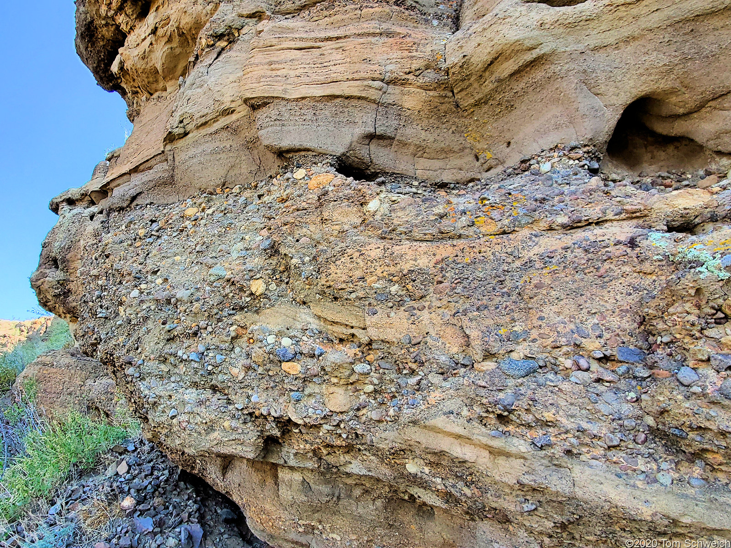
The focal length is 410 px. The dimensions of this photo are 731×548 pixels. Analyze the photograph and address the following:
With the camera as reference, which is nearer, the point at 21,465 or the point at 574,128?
the point at 574,128

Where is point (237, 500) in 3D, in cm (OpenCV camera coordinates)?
(-94, 167, 302)

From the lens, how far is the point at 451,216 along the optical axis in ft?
8.44

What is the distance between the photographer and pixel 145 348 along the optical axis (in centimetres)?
308

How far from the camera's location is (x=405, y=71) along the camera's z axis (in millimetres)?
3076

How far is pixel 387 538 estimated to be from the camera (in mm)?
2479

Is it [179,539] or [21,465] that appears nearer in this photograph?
[179,539]

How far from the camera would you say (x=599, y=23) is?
2.60 meters

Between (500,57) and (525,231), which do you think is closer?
(525,231)

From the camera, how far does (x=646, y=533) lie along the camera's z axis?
1.72 meters

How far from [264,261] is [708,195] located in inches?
104

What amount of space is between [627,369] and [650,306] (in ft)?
1.03

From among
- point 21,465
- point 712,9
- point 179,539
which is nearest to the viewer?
point 712,9

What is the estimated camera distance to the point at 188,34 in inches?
165

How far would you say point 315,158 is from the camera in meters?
3.08

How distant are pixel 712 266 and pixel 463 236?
1.17 metres

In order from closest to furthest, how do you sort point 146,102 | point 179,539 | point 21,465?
1. point 179,539
2. point 21,465
3. point 146,102

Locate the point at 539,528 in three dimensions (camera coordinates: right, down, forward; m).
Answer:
(0.81, 1.19, 1.92)

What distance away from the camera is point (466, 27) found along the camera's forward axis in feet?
10.2

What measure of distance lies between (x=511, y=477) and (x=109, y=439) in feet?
13.9

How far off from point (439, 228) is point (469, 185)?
62 centimetres

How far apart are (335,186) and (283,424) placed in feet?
5.26

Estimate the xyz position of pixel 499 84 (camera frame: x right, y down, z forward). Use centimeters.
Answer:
(95, -135, 293)
